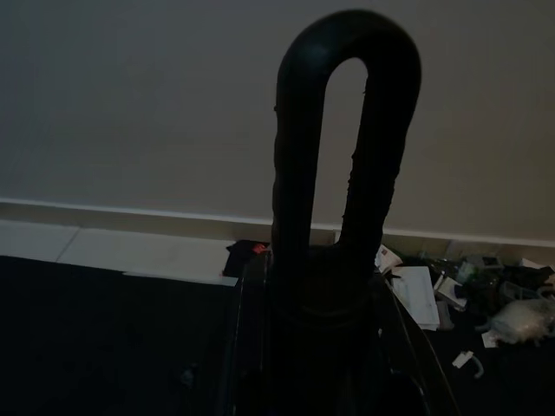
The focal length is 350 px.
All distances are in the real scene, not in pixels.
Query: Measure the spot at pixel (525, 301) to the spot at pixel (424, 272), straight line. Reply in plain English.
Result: The segment joining the spot at pixel (525, 301) and the spot at pixel (424, 272) has a length of 20.8 cm.
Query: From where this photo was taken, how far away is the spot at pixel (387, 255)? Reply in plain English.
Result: Measured from the camera, the spot at pixel (387, 255) is 84.7 cm away.
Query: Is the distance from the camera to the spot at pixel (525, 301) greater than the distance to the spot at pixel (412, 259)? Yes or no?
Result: no
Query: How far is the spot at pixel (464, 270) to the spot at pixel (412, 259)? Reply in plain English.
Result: As the crow flies, the spot at pixel (464, 270) to the spot at pixel (412, 259) is 12.0 cm.
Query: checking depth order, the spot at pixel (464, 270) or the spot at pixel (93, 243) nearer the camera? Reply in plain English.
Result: Out of the spot at pixel (464, 270) and the spot at pixel (93, 243), closest to the camera is the spot at pixel (464, 270).
